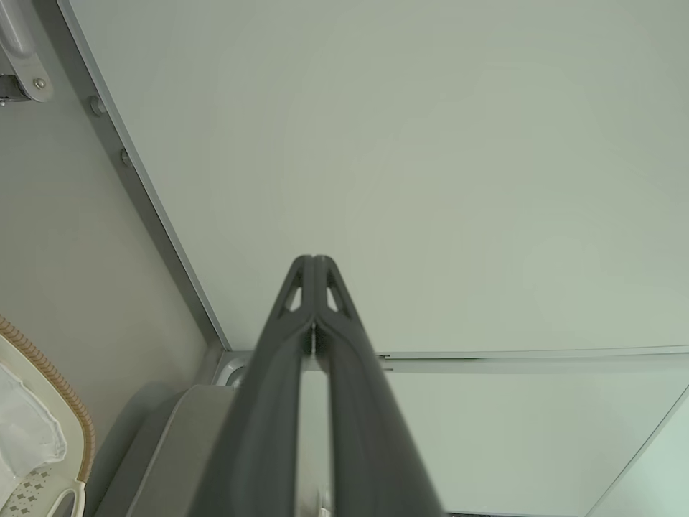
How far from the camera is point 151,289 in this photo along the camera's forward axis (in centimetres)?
71.2

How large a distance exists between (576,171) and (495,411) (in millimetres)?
676

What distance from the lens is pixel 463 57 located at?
47.5cm

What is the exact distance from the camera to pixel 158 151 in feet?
1.880

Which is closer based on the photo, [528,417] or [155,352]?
[155,352]

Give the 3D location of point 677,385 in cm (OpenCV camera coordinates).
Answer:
(75.8, 28.9, 85.5)

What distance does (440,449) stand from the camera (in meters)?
1.108

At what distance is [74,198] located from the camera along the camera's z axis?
0.527 metres

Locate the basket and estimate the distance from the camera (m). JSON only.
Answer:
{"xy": [16, 344], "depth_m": 0.303}

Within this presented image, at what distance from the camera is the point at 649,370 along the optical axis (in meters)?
0.828

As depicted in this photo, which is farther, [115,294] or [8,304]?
[115,294]

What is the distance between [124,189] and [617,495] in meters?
1.686

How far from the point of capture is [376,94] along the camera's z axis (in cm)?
51.2

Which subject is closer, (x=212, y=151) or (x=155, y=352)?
(x=212, y=151)

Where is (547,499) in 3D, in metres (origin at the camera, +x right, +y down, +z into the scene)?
(0.693, 0.825, 1.267)

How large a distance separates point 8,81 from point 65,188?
17.3cm

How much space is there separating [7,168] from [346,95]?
0.491m

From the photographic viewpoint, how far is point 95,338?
558 millimetres
